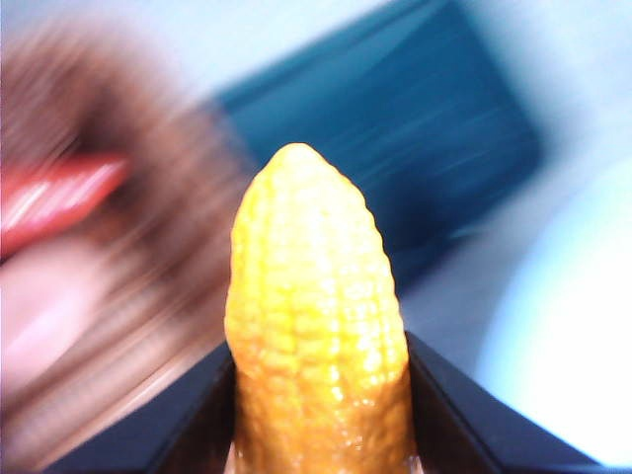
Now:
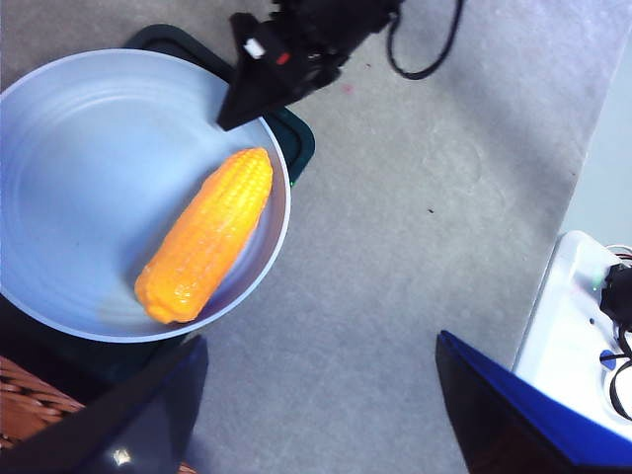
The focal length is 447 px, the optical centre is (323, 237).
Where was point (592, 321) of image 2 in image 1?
out of view
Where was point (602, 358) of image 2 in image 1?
out of view
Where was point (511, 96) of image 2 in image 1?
out of view
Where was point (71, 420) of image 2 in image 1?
on the gripper
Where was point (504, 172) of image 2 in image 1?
out of view
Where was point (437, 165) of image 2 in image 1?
out of view
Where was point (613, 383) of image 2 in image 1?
out of view
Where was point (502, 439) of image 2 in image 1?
on the gripper
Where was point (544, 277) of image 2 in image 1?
out of view
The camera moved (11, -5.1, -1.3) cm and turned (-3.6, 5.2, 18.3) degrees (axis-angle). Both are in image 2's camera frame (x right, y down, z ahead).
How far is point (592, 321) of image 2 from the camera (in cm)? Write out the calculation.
Match in image 1: out of view, so can't triangulate
Estimated depth ≈ 43.2 cm
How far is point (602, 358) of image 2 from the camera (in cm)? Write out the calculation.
Match in image 1: out of view, so can't triangulate
Estimated depth ≈ 42.3 cm
